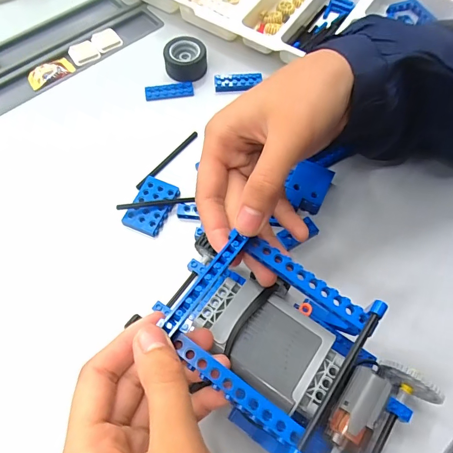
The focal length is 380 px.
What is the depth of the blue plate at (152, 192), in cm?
31.7
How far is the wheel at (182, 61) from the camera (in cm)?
38.4
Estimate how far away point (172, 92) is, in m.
0.377
